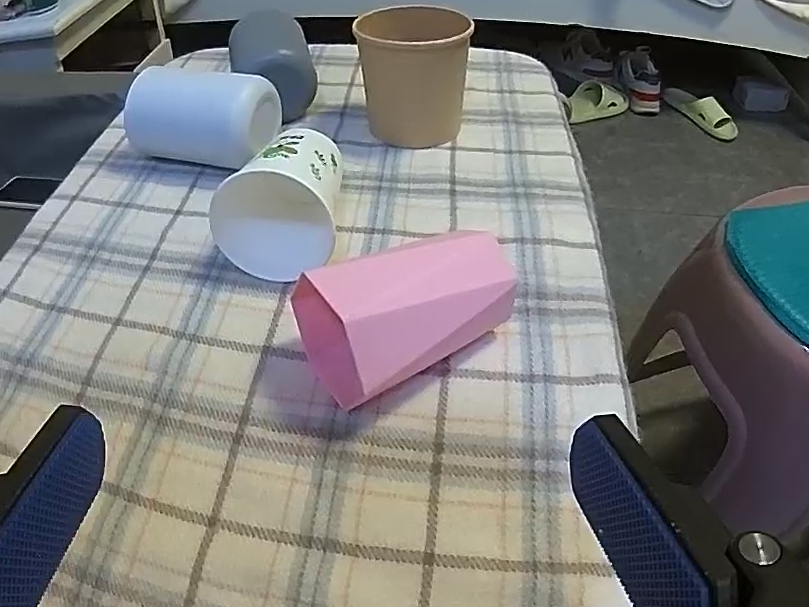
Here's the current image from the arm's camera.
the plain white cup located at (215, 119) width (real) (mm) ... 66
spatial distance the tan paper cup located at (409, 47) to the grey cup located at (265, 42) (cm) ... 14
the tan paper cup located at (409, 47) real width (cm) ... 7
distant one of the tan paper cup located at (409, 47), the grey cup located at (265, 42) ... grey cup
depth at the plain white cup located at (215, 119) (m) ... 0.41
